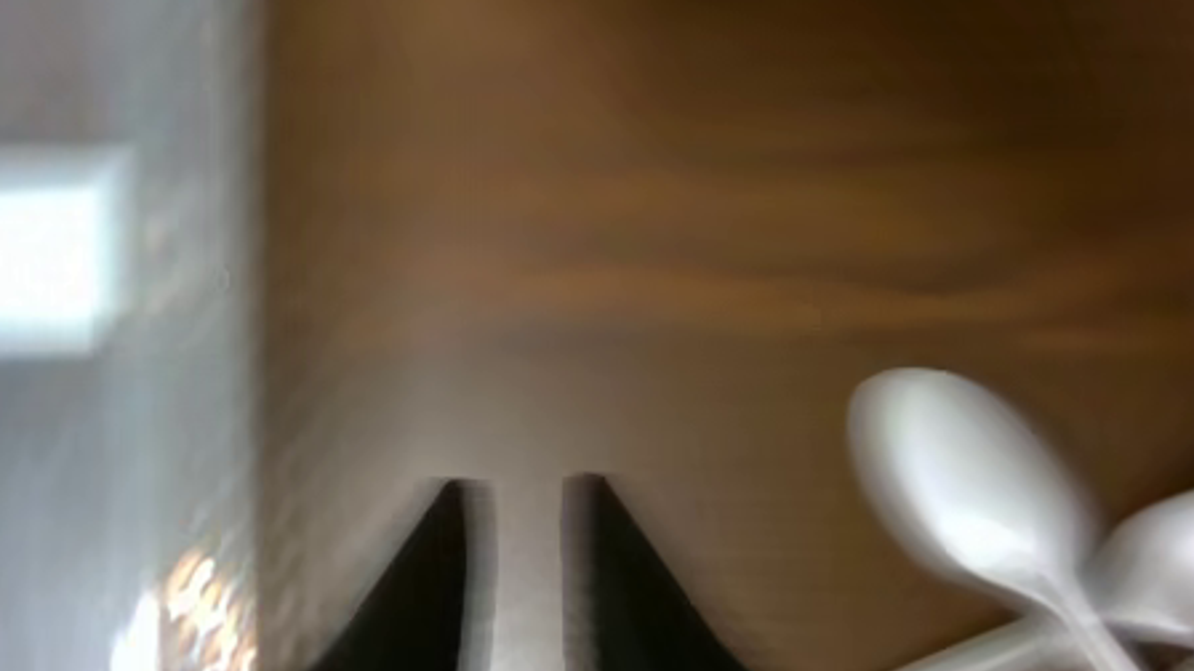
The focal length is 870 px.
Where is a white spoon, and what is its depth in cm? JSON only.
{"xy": [966, 483], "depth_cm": 23.6}
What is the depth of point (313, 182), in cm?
24.2
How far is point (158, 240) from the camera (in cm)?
24.0
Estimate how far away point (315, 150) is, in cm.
24.2
